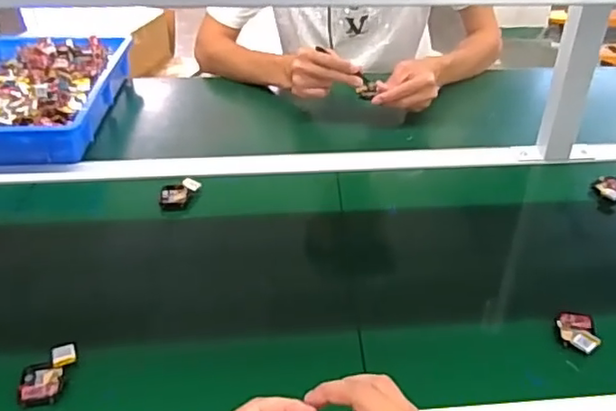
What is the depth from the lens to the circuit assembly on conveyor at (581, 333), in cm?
61.4
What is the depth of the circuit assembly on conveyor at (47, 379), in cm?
55.5
